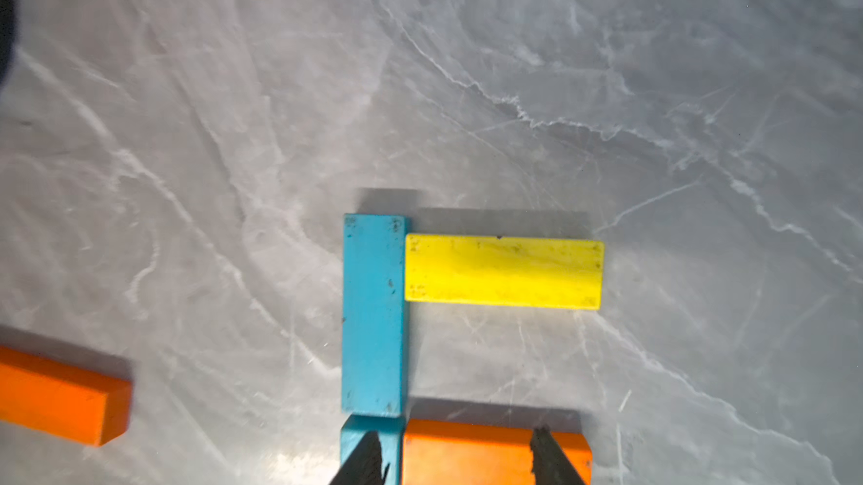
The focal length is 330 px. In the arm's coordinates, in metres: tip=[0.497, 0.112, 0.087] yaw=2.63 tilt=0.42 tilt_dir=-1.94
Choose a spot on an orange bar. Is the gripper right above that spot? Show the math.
Orange bar: at (463, 460)
Going straight down, the gripper lands at: (469, 360)
Error right in the image ≈ -0.002 m
Error up in the image ≈ -0.041 m
Image right, in the arm's axes = (cos(yaw), sin(yaw)) = (cos(2.63), sin(2.63)) = (-0.872, 0.490)
Image up, in the arm's axes = (-sin(yaw), cos(yaw)) = (-0.490, -0.872)
Move = error right · image right + error up · image up = -0.002 · (-0.872, 0.490) + (-0.041) · (-0.490, -0.872) = (0.022, 0.035) m
Target = tip + move = (0.497, 0.112) + (0.022, 0.035) = (0.519, 0.147) m
Length of the move = √(0.022² + 0.035²) = 0.041 m
Lined up (within 0.02 m)? 0.041 ≥ 0.02, so no
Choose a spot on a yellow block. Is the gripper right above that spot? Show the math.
Yellow block: at (460, 270)
Going straight down, the gripper lands at: (469, 360)
Error right in the image ≈ -0.004 m
Error up in the image ≈ 0.045 m
Image right, in the arm's axes = (cos(yaw), sin(yaw)) = (cos(2.63), sin(2.63)) = (-0.872, 0.490)
Image up, in the arm's axes = (-sin(yaw), cos(yaw)) = (-0.490, -0.872)
Move = error right · image right + error up · image up = -0.004 · (-0.872, 0.490) + 0.045 · (-0.490, -0.872) = (-0.019, -0.041) m
Target = tip + move = (0.497, 0.112) + (-0.019, -0.041) = (0.478, 0.071) m
Length of the move = √((-0.019)² + (-0.041)²) = 0.045 m
Lined up (within 0.02 m)? 0.045 ≥ 0.02, so no
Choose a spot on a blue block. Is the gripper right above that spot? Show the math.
Blue block: at (375, 320)
Going straight down, the gripper lands at: (469, 360)
Error right in the image ≈ -0.044 m
Error up in the image ≈ 0.021 m
Image right, in the arm's axes = (cos(yaw), sin(yaw)) = (cos(2.63), sin(2.63)) = (-0.872, 0.490)
Image up, in the arm's axes = (-sin(yaw), cos(yaw)) = (-0.490, -0.872)
Move = error right · image right + error up · image up = -0.044 · (-0.872, 0.490) + 0.021 · (-0.490, -0.872) = (0.028, -0.040) m
Target = tip + move = (0.497, 0.112) + (0.028, -0.040) = (0.525, 0.072) m
Length of the move = √(0.028² + (-0.040)²) = 0.049 m
Lined up (within 0.02 m)? 0.049 ≥ 0.02, so no
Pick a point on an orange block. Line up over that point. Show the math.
Orange block: at (86, 396)
Going straight down, the gripper lands at: (469, 360)
Error right in the image ≈ -0.199 m
Error up in the image ≈ -0.020 m
Image right, in the arm's axes = (cos(yaw), sin(yaw)) = (cos(2.63), sin(2.63)) = (-0.872, 0.490)
Image up, in the arm's axes = (-sin(yaw), cos(yaw)) = (-0.490, -0.872)
Move = error right · image right + error up · image up = -0.199 · (-0.872, 0.490) + (-0.020) · (-0.490, -0.872) = (0.183, -0.080) m
Target = tip + move = (0.497, 0.112) + (0.183, -0.080) = (0.680, 0.032) m
Length of the move = √(0.183² + (-0.080)²) = 0.200 m
Lined up already (within 0.02 m)? 0.200 ≥ 0.02, so no
